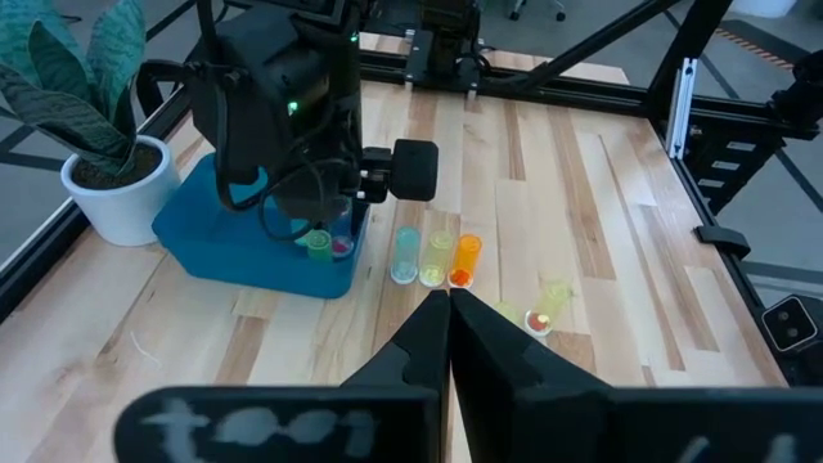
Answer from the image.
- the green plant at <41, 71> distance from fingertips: 38 cm
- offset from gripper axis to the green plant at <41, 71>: left 29 cm, up 7 cm
